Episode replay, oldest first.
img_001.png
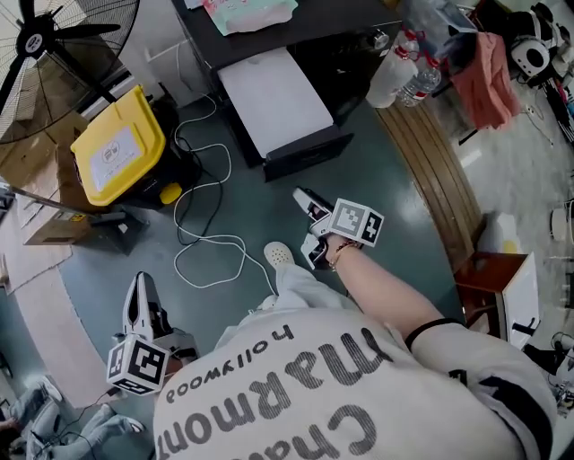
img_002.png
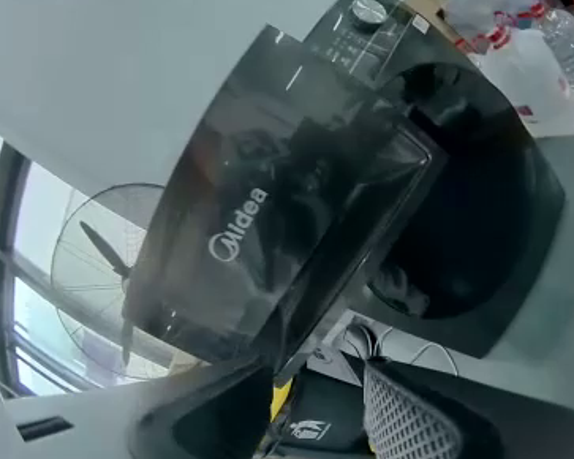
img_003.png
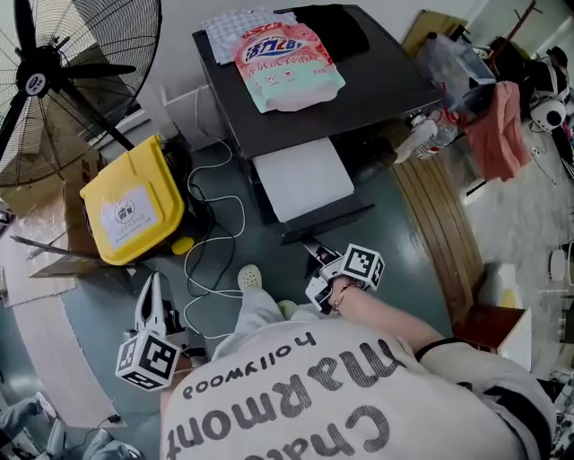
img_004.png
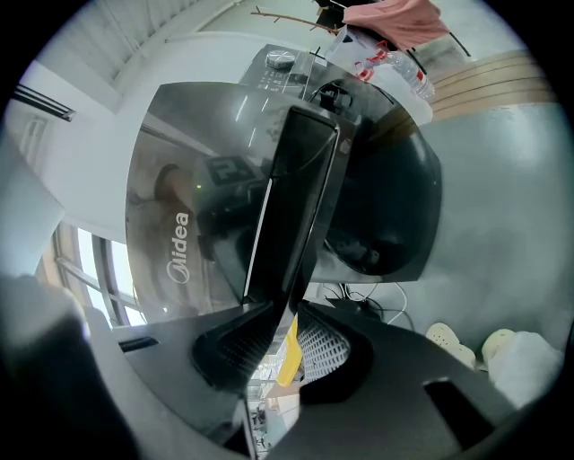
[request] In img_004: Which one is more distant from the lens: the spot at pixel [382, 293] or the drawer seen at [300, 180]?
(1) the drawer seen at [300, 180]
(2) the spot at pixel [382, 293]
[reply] (2)
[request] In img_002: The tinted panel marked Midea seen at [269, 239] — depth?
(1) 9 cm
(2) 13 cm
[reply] (2)
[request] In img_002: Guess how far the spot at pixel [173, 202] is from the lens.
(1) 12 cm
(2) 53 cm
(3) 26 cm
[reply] (1)
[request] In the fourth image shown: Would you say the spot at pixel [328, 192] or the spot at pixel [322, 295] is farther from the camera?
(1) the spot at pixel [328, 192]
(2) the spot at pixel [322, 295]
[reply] (2)
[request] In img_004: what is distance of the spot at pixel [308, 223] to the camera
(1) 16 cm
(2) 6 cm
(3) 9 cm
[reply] (3)
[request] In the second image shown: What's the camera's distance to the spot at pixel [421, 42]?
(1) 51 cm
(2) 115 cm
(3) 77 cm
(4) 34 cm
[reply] (4)
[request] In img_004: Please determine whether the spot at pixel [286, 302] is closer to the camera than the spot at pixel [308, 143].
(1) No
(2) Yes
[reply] (1)
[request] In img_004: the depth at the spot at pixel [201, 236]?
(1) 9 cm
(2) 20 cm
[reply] (1)
